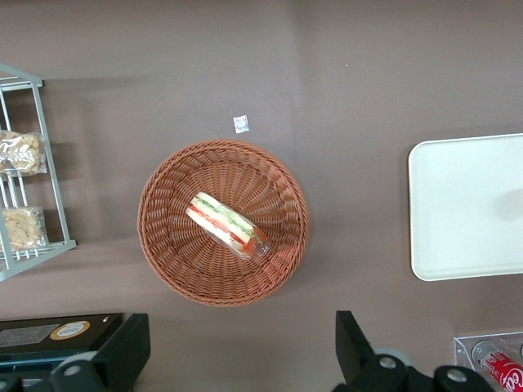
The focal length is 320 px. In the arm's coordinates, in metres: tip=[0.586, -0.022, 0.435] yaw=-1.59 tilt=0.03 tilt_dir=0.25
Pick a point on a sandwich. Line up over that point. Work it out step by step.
Sandwich: pixel (228, 224)
Where the gripper would land: (258, 198)
Error right in the picture ≈ -0.045 m
Error up in the picture ≈ -0.031 m
Picture right, in the arm's axes = (cos(yaw), sin(yaw)) = (cos(-1.59), sin(-1.59)) = (-0.019, -1.000)
Picture up, in the arm's axes = (-sin(yaw), cos(yaw)) = (1.000, -0.019)
Move = error right × picture right + error up × picture up = -0.045 × (-0.019, -1.000) + (-0.031) × (1.000, -0.019) = (-0.030, 0.046) m
Goal = tip + move = (0.586, -0.022) + (-0.030, 0.046) = (0.556, 0.024) m
Distance to move = √((-0.030)² + 0.046²) = 0.055 m
Lined up before moving (within 0.02 m)? 0.055 ≥ 0.02, so no
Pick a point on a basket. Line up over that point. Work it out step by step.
Basket: pixel (164, 260)
Where the gripper would land: (258, 198)
Error right in the picture ≈ -0.170 m
Error up in the picture ≈ -0.109 m
Picture right, in the arm's axes = (cos(yaw), sin(yaw)) = (cos(-1.59), sin(-1.59)) = (-0.019, -1.000)
Picture up, in the arm's axes = (-sin(yaw), cos(yaw)) = (1.000, -0.019)
Move = error right × picture right + error up × picture up = -0.170 × (-0.019, -1.000) + (-0.109) × (1.000, -0.019) = (-0.106, 0.172) m
Goal = tip + move = (0.586, -0.022) + (-0.106, 0.172) = (0.480, 0.150) m
Distance to move = √((-0.106)² + 0.172²) = 0.202 m
Lined up before moving (within 0.02 m)? 0.202 ≥ 0.02, so no
